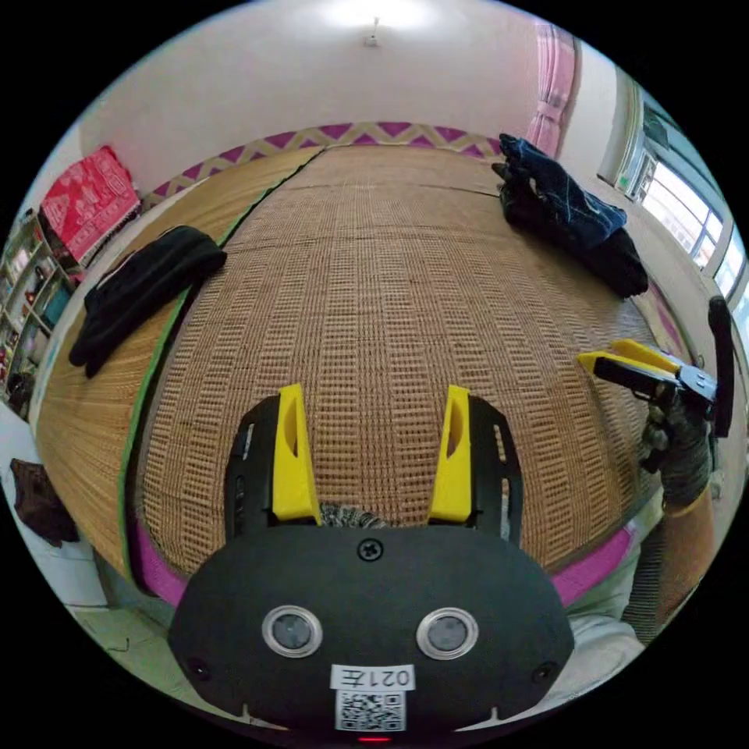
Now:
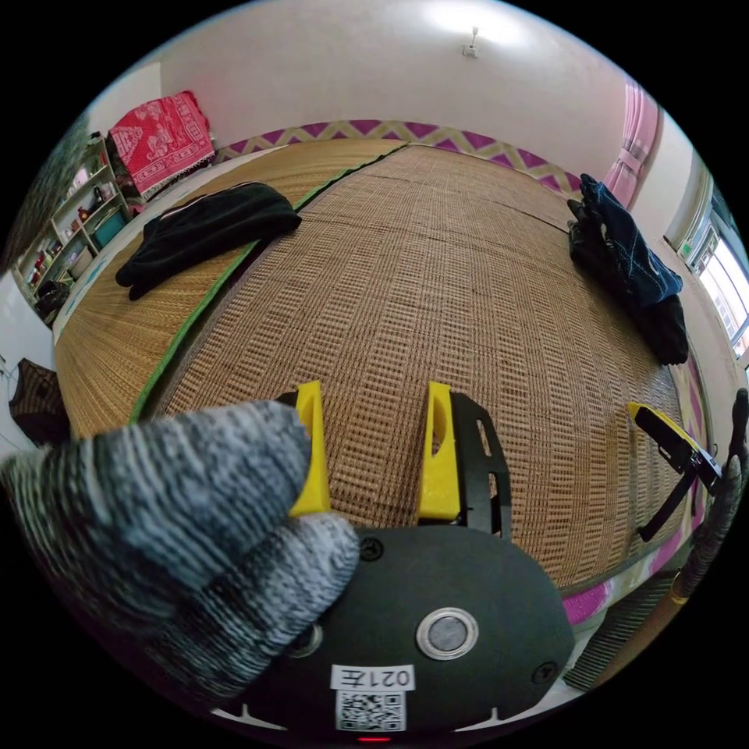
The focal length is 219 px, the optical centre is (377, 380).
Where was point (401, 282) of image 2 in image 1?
[336, 292]
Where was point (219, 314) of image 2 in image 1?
[167, 371]
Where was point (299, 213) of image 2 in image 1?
[224, 248]
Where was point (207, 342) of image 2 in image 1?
[162, 403]
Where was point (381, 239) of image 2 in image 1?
[309, 252]
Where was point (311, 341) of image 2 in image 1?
[259, 377]
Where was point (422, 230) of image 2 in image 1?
[349, 233]
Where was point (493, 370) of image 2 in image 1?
[447, 357]
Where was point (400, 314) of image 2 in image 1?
[341, 325]
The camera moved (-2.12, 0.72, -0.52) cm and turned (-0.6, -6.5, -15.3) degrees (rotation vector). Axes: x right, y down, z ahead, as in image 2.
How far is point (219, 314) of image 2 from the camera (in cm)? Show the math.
Match in image 1: (167, 371)
Lens distortion: too large to triangulate
Depth by eye ~ 22.5 cm
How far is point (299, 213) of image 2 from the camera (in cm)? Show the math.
Match in image 1: (224, 248)
Lens distortion: too large to triangulate
Depth by eye ~ 32.6 cm
